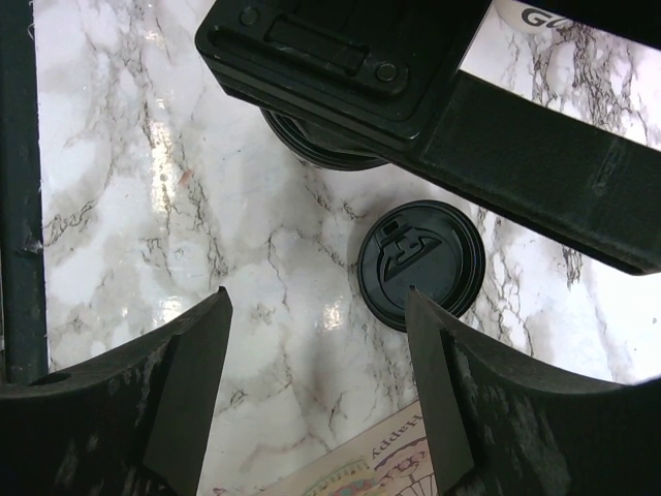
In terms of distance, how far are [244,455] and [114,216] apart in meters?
0.189

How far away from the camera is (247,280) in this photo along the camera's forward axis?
282 mm

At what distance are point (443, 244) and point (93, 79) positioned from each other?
26.1cm

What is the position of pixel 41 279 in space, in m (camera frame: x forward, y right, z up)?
(0.266, -0.193, -0.019)

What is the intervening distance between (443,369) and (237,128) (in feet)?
0.750

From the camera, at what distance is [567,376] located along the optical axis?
0.241ft

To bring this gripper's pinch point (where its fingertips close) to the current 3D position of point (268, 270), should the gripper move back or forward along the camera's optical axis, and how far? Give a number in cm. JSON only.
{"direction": "forward", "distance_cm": 13.4}

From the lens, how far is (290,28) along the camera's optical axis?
0.081 meters

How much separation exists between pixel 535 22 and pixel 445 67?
25.4 cm

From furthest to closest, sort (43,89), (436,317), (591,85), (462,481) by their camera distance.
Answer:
(591,85), (43,89), (436,317), (462,481)

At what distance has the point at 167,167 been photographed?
27.1cm

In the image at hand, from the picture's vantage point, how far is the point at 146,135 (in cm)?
26.9

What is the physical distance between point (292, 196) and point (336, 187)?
31 millimetres

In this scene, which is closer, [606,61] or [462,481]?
[462,481]

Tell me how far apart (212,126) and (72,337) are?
0.170m

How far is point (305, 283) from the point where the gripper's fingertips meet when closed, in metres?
0.139

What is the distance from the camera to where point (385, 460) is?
0.301m

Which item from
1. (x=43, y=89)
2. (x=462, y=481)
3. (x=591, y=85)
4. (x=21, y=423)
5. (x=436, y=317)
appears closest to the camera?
(x=21, y=423)

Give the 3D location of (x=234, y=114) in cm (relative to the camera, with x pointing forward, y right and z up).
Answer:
(27.5, -6.7, 9.2)

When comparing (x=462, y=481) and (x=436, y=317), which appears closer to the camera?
(x=462, y=481)

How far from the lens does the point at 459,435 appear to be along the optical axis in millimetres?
88

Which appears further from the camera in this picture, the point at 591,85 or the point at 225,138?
the point at 591,85

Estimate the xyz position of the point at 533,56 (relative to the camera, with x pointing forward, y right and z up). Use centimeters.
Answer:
(30.1, 15.0, 14.5)

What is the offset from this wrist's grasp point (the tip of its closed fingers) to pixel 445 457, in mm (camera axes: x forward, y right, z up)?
(-50, 34, -31)

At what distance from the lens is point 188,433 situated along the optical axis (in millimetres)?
105

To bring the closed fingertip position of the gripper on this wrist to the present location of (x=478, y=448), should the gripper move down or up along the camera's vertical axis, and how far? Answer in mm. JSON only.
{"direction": "down", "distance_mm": 18}

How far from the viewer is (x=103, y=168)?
0.874 ft
